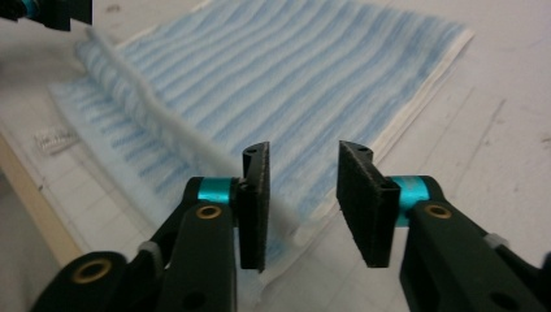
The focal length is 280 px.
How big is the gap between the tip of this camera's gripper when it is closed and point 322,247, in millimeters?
46

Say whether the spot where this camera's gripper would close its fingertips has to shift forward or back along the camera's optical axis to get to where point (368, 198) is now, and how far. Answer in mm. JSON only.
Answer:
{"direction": "back", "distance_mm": 35}

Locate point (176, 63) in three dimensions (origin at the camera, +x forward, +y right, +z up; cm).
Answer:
(25.4, -8.9, 8.5)

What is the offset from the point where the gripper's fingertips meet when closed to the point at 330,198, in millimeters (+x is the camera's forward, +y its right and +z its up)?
(41, 22, -14)

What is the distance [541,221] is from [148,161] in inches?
8.54

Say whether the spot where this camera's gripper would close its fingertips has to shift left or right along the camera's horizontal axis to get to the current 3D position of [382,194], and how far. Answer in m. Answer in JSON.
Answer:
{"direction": "right", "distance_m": 0.018}

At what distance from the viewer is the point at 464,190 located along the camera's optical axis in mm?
150

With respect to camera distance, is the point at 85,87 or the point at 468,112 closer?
the point at 468,112

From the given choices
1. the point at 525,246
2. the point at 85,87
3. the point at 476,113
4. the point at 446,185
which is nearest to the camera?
the point at 525,246

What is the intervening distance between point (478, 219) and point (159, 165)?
7.12 inches

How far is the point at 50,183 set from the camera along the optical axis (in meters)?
0.178

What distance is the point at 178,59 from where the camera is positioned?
258mm

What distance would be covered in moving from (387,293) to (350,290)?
0.053 ft

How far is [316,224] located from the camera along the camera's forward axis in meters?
0.144

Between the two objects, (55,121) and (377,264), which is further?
(55,121)

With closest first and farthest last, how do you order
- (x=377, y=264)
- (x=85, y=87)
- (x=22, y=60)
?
(x=377, y=264) → (x=85, y=87) → (x=22, y=60)

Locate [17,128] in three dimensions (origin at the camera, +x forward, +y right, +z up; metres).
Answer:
(0.217, -0.199, 0.022)

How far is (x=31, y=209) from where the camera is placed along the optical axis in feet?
0.548

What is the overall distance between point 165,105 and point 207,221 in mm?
174

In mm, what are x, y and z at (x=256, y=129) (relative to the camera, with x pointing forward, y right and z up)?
(192, -12, 19)

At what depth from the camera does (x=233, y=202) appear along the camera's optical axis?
79 millimetres

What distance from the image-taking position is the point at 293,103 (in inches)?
8.09

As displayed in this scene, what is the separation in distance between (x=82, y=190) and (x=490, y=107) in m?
0.268

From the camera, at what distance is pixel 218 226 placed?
0.064 meters

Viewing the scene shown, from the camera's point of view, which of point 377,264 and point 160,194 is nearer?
point 377,264

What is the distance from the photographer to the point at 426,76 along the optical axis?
0.212 meters
